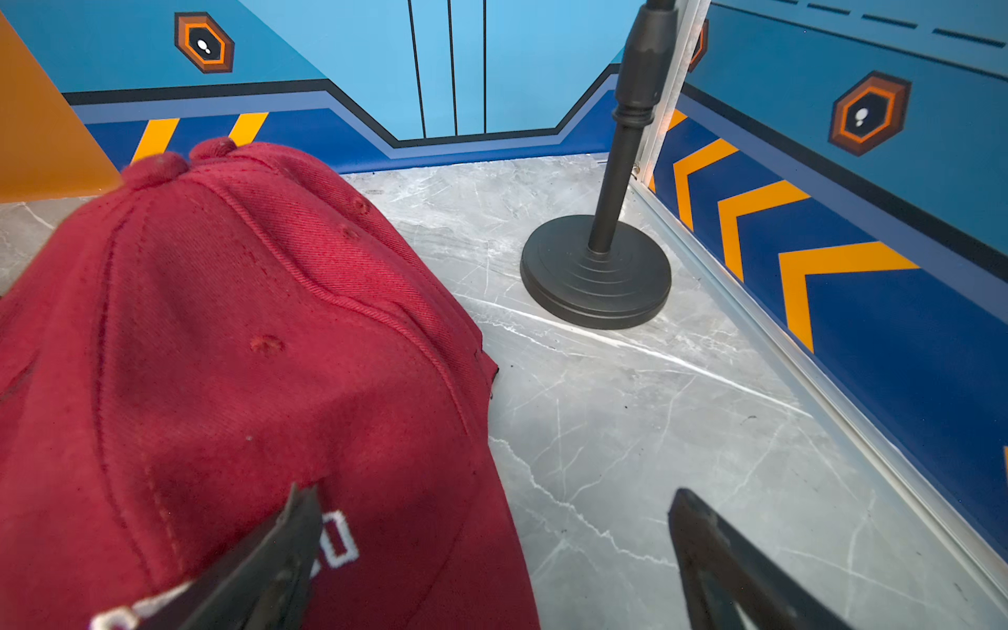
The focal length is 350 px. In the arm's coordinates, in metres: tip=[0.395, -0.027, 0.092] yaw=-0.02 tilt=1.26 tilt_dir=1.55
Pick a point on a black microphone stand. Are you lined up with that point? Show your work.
Black microphone stand: at (598, 273)
Where the gripper would land if it went straight down: (493, 578)
Offset right in the picture ≈ 0.075 m
Offset up in the picture ≈ 0.168 m
Picture right, in the arm's axes = (cos(yaw), sin(yaw)) = (cos(-0.02), sin(-0.02)) = (1.000, -0.020)
Picture up, in the arm's axes = (-sin(yaw), cos(yaw)) = (0.020, 1.000)
Move = offset right · picture right + offset up · picture up = 0.075 · (1.000, -0.020) + 0.168 · (0.020, 1.000) = (0.078, 0.167) m
Target = tip + move = (0.395, -0.027) + (0.078, 0.167) = (0.473, 0.140) m
Distance to move = √(0.078² + 0.167²) = 0.184 m
Lined up (within 0.02 m)? 0.184 ≥ 0.02, so no
